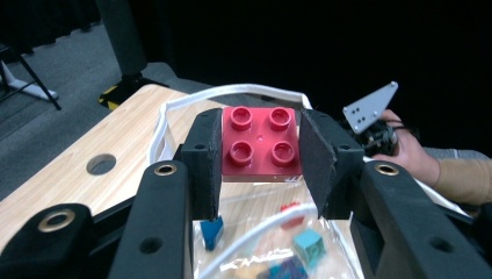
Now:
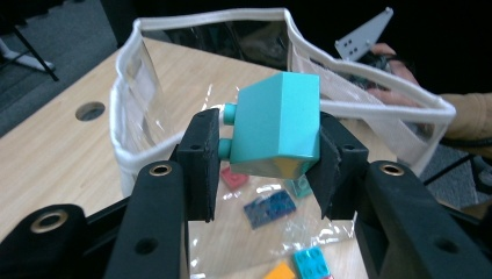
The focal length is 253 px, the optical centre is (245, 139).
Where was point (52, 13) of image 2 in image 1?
[59, 42]
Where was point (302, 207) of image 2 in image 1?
[314, 275]
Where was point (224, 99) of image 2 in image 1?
hidden
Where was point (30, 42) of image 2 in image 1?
[36, 71]
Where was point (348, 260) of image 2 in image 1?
out of view
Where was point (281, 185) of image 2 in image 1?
[292, 250]
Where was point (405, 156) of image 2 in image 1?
hidden
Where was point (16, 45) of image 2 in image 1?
[21, 74]
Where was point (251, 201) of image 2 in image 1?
[263, 270]
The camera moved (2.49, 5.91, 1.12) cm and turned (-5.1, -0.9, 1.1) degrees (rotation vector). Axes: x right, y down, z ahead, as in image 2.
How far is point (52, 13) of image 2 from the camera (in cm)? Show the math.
Same point in image 1: (59, 42)
Lens distortion: small
With the camera's turn undone = (59, 42) rotated by (5.1, 0.9, -1.1) degrees = (56, 20)
Shift in y = 20 - 13 = 7 px, too small to triangulate
Depth ~ 210.6 cm
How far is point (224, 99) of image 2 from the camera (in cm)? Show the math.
Same point in image 1: hidden, so can't triangulate
Depth ~ 47.5 cm
